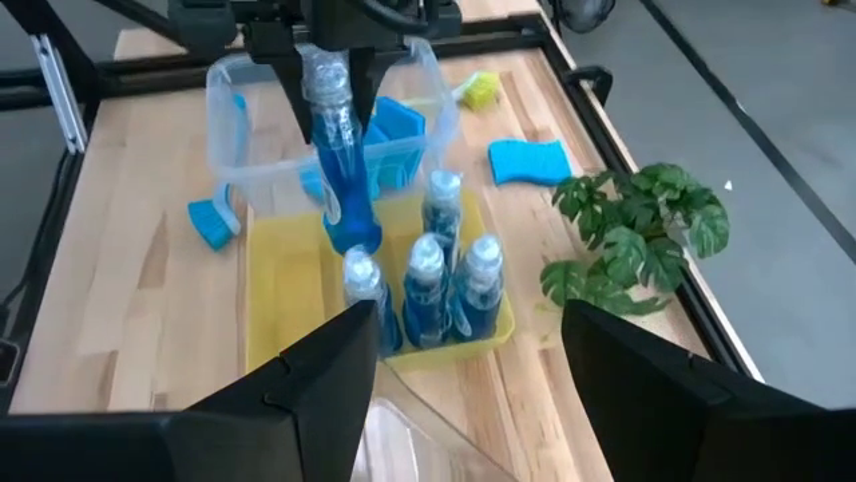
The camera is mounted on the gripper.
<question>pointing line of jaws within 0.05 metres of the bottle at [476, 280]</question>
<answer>No</answer>
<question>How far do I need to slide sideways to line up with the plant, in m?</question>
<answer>Right 0.219 metres</answer>
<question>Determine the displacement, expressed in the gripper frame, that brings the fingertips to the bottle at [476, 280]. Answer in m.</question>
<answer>Right 0.022 metres, down 0.101 metres and forward 0.229 metres</answer>
